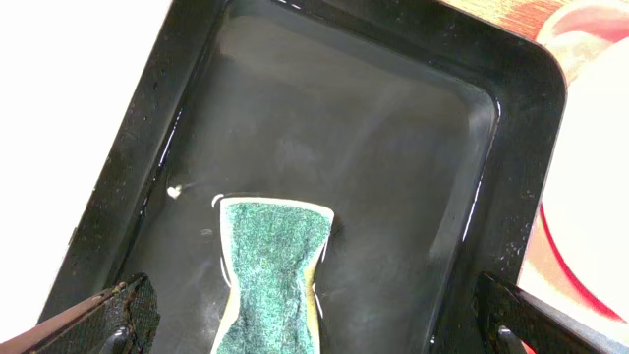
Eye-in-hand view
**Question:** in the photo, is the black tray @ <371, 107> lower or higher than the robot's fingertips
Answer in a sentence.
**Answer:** The black tray @ <371, 107> is higher in the photo.

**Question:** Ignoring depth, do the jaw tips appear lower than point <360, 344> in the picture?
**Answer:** No.

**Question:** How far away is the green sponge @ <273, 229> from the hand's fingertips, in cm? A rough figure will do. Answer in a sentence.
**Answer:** The separation between the fingertips and the green sponge @ <273, 229> measures 5 centimeters.

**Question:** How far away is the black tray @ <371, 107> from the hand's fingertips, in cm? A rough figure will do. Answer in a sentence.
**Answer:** The separation between the fingertips and the black tray @ <371, 107> measures 12 centimeters.

